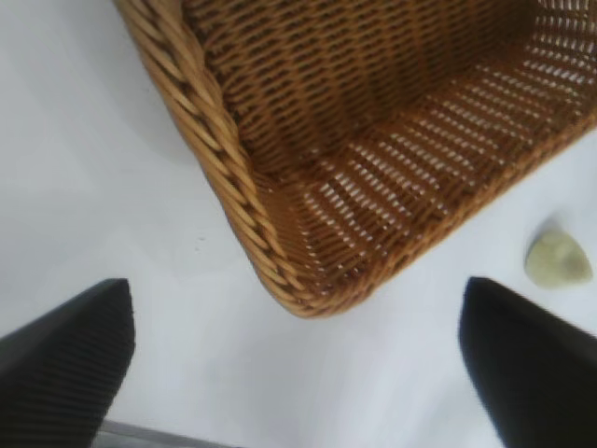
What's the length of the vector from the surface at (60, 286) to the surface at (249, 266)? Tell me briefly.

The 3D distance between the surface at (60, 286) and the surface at (249, 266) comes to 10.9 cm.

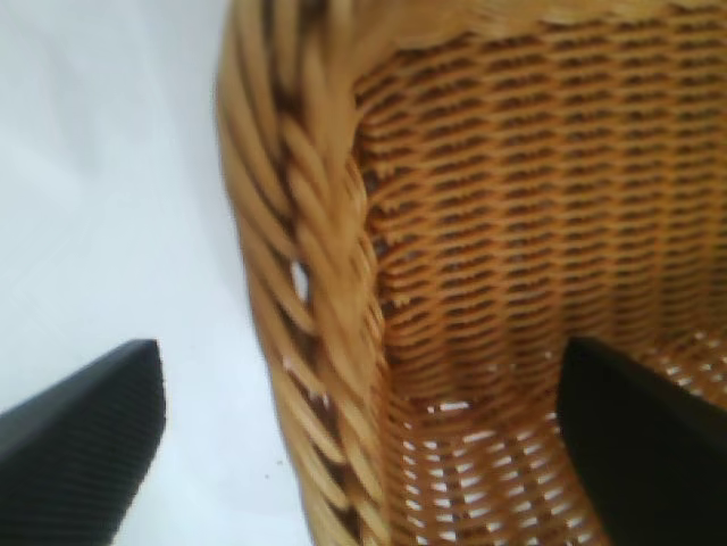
What's the length of the vector from the surface at (109, 478) to the surface at (708, 281)? Tell me briefly.

The 3D distance between the surface at (109, 478) and the surface at (708, 281) comes to 21.6 cm.

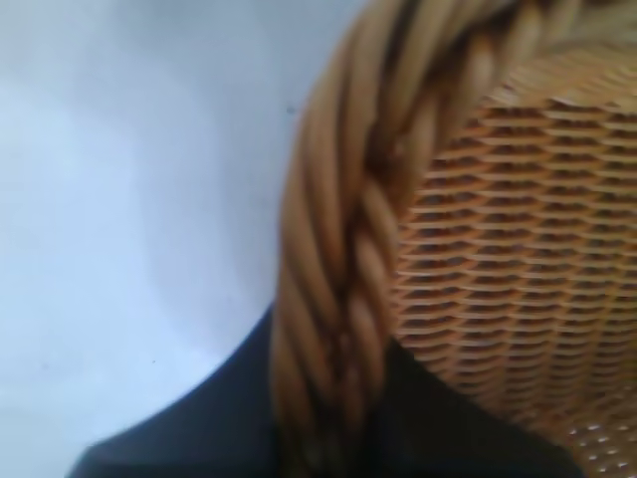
What's the length of the vector from the surface at (577, 295) to the surface at (187, 74)? Tell me briefly.

The 3D distance between the surface at (577, 295) and the surface at (187, 74) comes to 15.4 cm.

